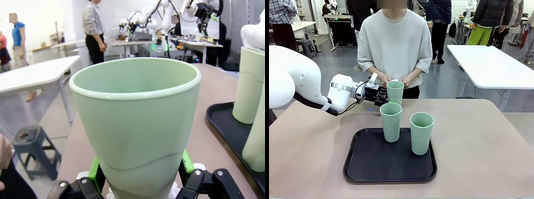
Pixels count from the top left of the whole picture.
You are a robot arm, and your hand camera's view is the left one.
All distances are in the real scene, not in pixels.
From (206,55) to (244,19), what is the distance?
63.62 inches

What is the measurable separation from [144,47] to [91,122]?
2.313m

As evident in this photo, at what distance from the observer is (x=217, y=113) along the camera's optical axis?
1.033 ft

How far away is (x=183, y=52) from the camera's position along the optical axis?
6.225ft

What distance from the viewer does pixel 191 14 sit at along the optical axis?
59.6cm

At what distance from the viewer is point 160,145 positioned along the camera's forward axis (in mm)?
75

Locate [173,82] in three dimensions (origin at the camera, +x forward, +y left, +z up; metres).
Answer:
(0.115, -0.032, 0.015)

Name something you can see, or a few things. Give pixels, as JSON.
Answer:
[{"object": "scalloped white coaster", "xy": [176, 191]}]

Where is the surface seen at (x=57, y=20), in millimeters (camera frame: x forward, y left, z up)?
(3679, 2215, 2444)

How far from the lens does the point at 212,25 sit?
1.667 metres

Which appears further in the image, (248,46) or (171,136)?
(248,46)

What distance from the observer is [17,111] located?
7.257ft

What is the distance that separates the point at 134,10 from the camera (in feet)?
13.693

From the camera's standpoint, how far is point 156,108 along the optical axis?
6.2 cm

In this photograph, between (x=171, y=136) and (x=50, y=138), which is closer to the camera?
(x=171, y=136)

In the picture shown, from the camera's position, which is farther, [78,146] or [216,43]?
[216,43]

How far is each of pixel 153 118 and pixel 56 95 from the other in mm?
2882

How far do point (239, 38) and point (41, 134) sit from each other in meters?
4.010
